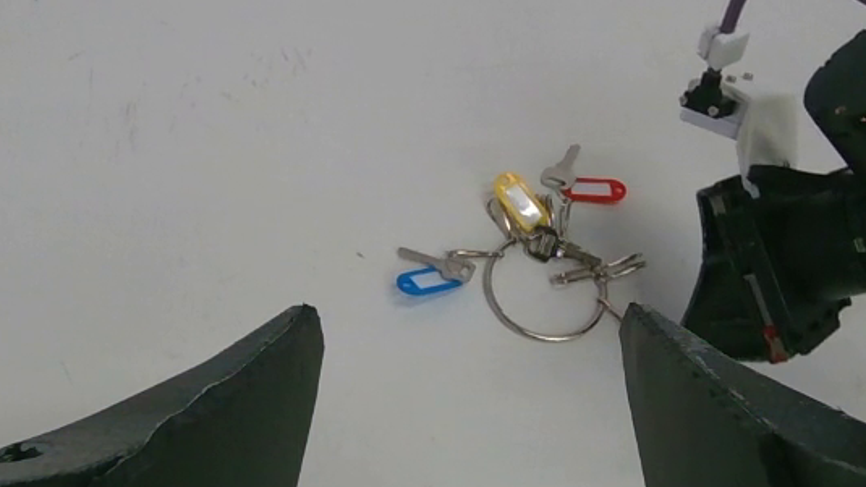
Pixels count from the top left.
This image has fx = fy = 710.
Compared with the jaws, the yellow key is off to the right.
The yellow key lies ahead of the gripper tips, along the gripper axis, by 26.1 cm.
